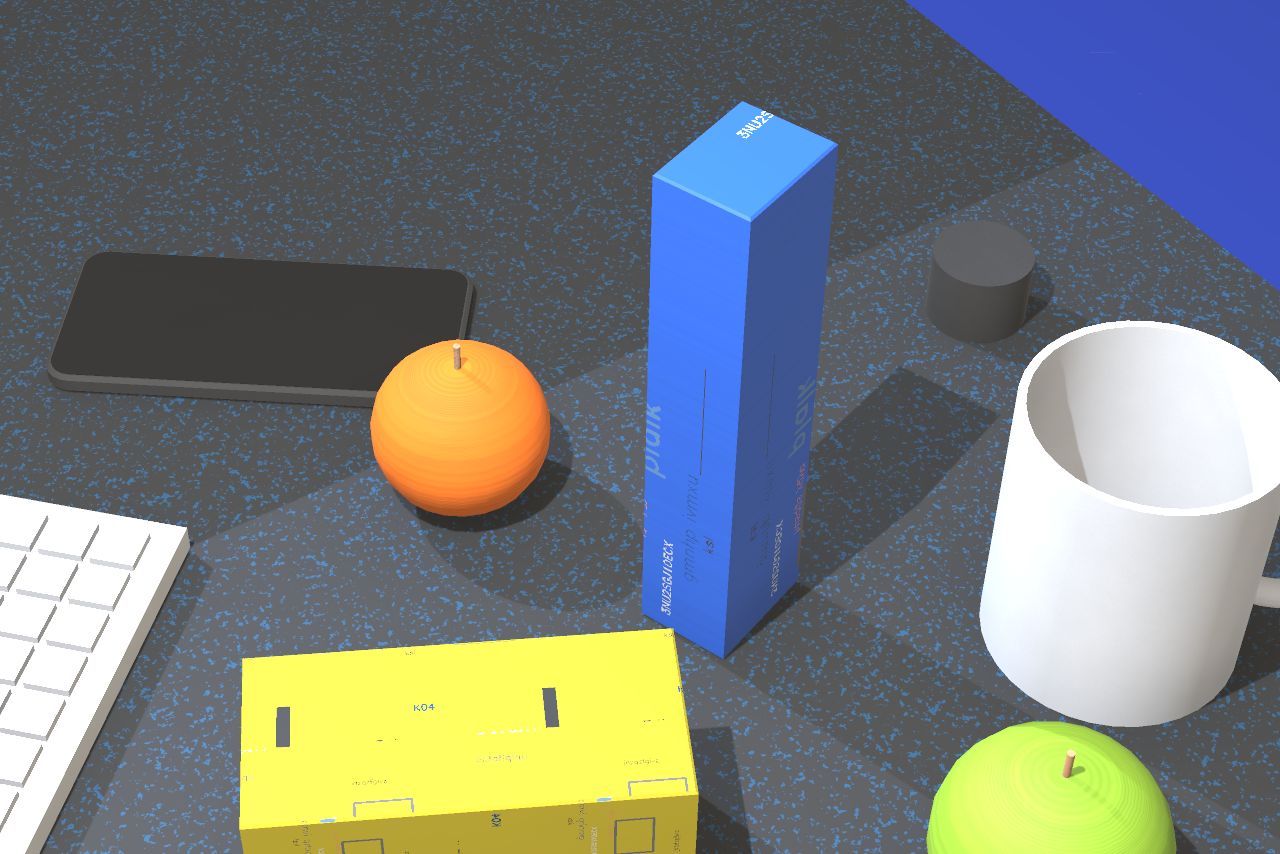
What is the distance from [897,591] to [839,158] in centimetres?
24.7

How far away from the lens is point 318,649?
808 millimetres

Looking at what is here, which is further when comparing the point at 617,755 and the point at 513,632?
the point at 513,632

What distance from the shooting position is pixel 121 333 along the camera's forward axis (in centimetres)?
90.9

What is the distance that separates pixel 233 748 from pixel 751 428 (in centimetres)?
20.3

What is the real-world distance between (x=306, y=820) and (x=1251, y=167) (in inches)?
63.33

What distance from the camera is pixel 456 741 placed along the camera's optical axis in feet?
2.26

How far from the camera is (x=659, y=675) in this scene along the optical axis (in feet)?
2.32

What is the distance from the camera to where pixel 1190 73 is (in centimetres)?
220.4

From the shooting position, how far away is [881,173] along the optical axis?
39.39 inches

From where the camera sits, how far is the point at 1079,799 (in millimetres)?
684

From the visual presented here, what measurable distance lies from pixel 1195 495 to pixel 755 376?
7.40 inches

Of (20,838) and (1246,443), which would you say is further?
(1246,443)

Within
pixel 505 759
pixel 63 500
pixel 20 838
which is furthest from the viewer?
pixel 63 500

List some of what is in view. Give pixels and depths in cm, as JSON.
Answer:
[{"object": "phone", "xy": [250, 326], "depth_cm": 91.3}, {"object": "cap", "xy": [979, 281], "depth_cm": 90.6}]

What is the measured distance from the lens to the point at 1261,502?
0.73 m

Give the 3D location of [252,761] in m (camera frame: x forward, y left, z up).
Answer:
(0.682, 0.112, -0.097)

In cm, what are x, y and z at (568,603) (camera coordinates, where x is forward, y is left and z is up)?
(82.4, 2.5, -6.2)
